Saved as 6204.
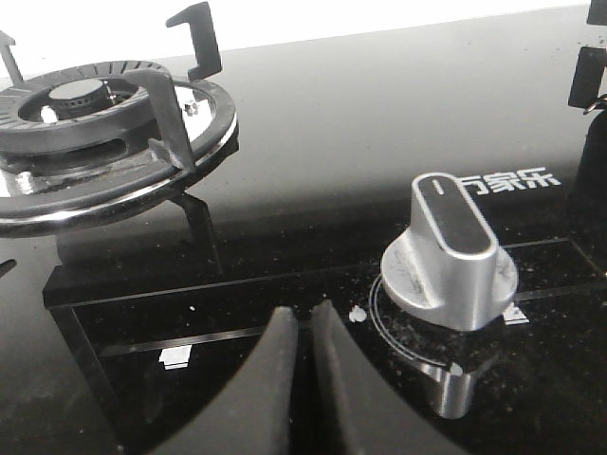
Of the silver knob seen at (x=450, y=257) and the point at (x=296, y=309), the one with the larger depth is the point at (x=296, y=309).
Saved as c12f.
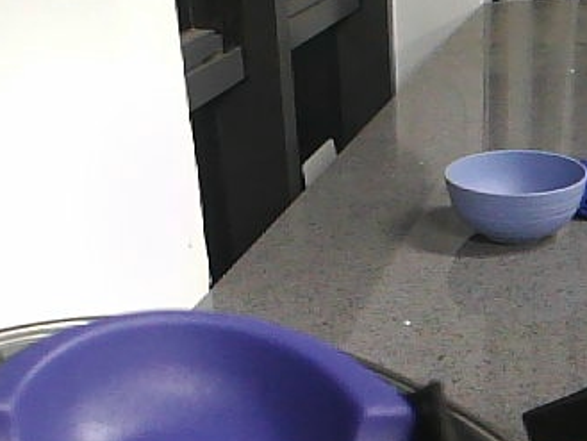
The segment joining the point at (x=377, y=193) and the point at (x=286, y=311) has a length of thirty-four centimetres.
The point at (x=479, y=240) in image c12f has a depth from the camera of one hundred one centimetres.
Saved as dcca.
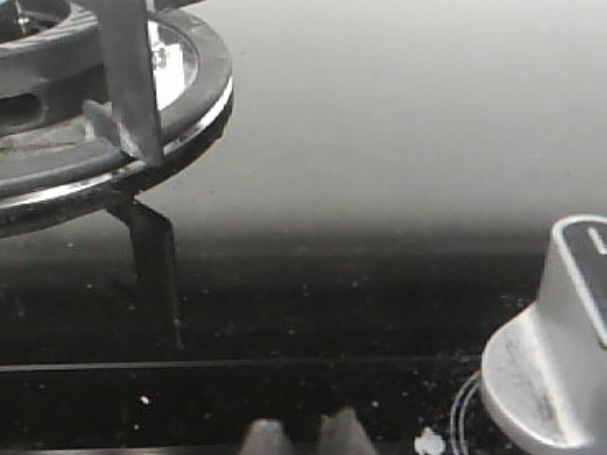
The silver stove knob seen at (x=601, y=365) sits thirteen centimetres from the camera.
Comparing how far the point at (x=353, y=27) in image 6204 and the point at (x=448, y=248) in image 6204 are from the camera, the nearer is the point at (x=448, y=248) in image 6204.
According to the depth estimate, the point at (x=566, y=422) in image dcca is fourteen centimetres from the camera.
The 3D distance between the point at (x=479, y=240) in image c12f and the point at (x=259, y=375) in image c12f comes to ninety-two centimetres.
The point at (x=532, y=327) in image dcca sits sixteen centimetres from the camera.
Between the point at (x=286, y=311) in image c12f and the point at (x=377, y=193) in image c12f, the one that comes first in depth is the point at (x=286, y=311) in image c12f.
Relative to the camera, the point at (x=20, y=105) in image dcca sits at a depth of twenty-seven centimetres.
